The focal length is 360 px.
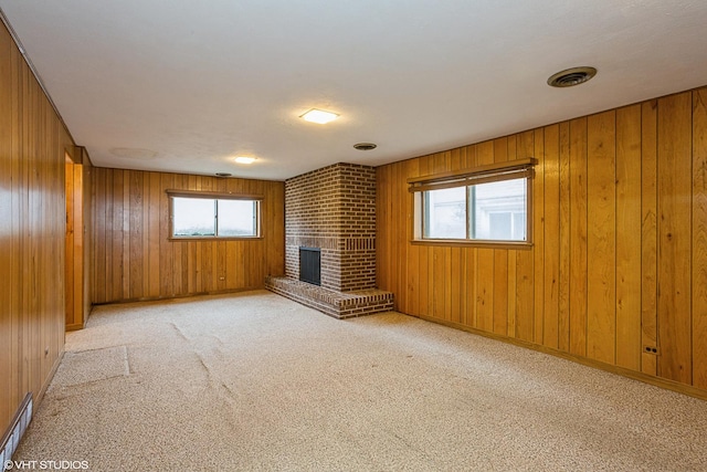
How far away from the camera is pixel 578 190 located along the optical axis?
3.23 metres

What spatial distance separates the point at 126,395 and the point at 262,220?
4.83 m

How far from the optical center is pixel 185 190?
250 inches

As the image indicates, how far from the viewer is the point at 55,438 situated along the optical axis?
205 centimetres

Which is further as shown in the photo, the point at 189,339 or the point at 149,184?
the point at 149,184

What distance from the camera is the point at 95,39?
1.90 m

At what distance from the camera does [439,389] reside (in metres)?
2.68

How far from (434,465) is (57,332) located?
3.32 metres

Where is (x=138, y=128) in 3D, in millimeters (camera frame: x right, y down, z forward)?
(-2145, -1070, 3570)

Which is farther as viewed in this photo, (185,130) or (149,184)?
(149,184)

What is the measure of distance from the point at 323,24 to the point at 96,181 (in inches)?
218

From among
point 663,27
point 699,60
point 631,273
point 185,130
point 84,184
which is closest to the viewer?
point 663,27

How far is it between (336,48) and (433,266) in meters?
3.26

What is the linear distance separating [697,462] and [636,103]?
8.17ft

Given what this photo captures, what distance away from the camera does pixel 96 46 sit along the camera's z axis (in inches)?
78.2

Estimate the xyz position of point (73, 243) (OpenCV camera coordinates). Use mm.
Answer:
(-3282, 91, 4191)

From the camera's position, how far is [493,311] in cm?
395

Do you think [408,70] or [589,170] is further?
[589,170]

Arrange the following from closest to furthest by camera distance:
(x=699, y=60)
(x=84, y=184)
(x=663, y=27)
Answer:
(x=663, y=27) → (x=699, y=60) → (x=84, y=184)

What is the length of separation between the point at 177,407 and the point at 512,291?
127 inches

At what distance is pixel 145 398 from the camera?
8.30 ft

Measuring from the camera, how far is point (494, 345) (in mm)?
3727

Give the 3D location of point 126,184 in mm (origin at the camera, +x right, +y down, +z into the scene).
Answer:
(-3752, -858, 5910)
